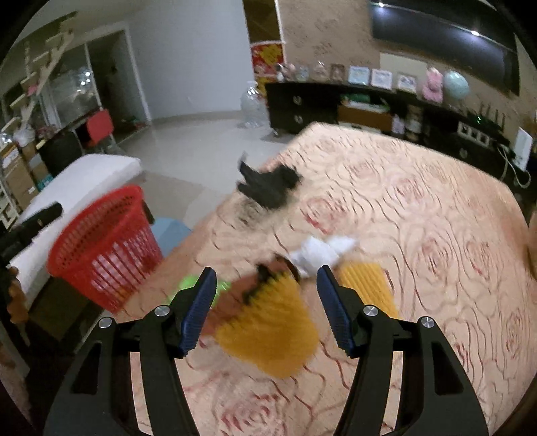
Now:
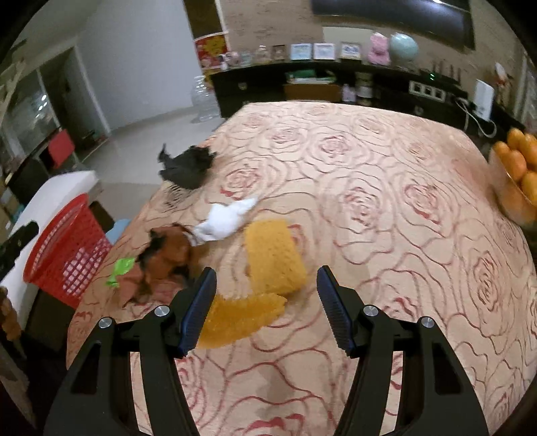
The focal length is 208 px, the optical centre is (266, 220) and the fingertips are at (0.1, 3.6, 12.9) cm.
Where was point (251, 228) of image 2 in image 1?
[348, 269]
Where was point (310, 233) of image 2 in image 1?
[397, 280]
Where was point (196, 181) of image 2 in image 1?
[277, 202]
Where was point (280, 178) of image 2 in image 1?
[365, 216]
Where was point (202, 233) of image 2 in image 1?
[299, 267]
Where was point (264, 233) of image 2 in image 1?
[364, 277]
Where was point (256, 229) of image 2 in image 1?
[356, 272]
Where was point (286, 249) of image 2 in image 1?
[382, 294]
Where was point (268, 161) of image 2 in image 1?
[351, 195]
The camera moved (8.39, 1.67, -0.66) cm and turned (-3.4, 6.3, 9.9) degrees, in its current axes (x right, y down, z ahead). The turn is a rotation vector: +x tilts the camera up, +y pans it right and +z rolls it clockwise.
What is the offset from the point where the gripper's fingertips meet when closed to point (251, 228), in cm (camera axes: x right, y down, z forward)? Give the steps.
Same point in image 1: (348, 269)
Lens distortion: too large to triangulate
Depth ≈ 20.7 cm
Right of the camera = (x − centre x) × depth / focal length = (251 − 266) × 20.7 / 208 = -1.5 cm
Down from the camera = (y − centre y) × depth / focal length = (228 − 220) × 20.7 / 208 = 0.8 cm
Offset = (right, down, depth) − fingertips = (-1.5, 0.8, 20.7) − (0.1, 3.6, 12.9) = (-1.6, -2.8, 7.8) cm
Would the fingertips close on that exact spot? no
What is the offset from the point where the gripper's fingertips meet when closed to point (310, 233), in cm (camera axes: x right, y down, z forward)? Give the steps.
Same point in image 1: (397, 280)
Lens distortion: too large to triangulate
Depth ≈ 21.3 cm
Right of the camera = (x − centre x) × depth / focal length = (310 − 266) × 21.3 / 208 = 4.5 cm
Down from the camera = (y − centre y) × depth / focal length = (233 − 220) × 21.3 / 208 = 1.3 cm
Offset = (right, down, depth) − fingertips = (4.5, 1.3, 21.3) − (0.1, 3.6, 12.9) = (4.4, -2.3, 8.4) cm
Would the fingertips close on that exact spot? no
